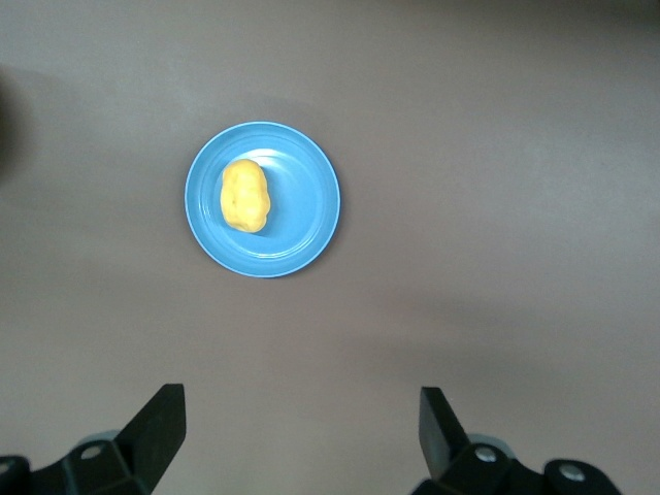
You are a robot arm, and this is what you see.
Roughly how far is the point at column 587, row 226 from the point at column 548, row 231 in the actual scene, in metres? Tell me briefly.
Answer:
About 0.054 metres apart.
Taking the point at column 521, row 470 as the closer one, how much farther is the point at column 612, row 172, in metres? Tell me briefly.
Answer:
It's 0.423 metres farther away.
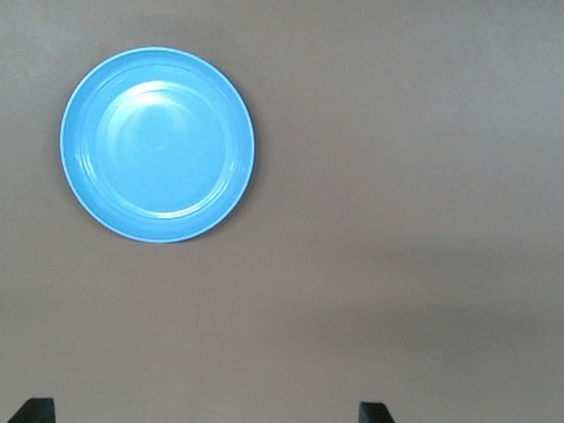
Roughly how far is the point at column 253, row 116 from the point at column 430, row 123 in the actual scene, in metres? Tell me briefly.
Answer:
About 0.189 metres apart.
